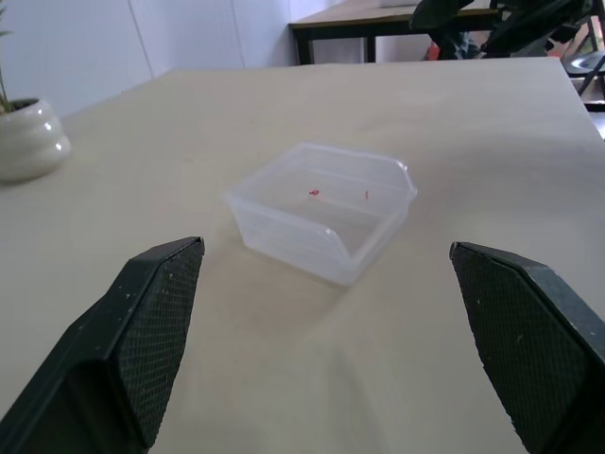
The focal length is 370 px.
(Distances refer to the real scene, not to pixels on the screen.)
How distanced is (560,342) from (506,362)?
15 mm

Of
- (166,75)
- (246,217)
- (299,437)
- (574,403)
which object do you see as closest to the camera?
(574,403)

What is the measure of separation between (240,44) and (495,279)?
103.6cm

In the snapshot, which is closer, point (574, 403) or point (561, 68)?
point (574, 403)

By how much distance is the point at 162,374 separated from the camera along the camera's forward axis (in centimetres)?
7.3

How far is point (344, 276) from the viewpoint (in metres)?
0.229

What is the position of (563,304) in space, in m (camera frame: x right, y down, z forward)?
(0.046, 0.013, 0.065)

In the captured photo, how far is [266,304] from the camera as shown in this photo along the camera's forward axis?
21.9cm

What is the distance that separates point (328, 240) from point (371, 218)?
5.8 centimetres

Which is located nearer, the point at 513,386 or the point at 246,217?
the point at 513,386

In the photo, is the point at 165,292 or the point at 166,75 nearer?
the point at 165,292

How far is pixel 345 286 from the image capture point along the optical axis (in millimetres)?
225

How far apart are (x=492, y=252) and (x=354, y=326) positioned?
0.122m

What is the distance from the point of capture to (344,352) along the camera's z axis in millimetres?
187

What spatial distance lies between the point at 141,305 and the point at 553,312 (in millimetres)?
72

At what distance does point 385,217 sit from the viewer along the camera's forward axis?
27.3 cm

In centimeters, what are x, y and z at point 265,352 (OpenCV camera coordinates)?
(-1.9, 6.4, 19.2)

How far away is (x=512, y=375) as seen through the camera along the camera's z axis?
7.3cm

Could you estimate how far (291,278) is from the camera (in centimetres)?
23.5

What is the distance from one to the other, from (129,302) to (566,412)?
0.076 m

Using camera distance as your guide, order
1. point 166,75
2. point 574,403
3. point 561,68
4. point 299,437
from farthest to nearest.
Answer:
point 166,75 > point 561,68 > point 299,437 > point 574,403

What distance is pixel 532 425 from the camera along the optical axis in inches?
2.66

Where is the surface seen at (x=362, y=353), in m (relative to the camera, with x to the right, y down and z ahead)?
(0.030, 0.062, 0.185)
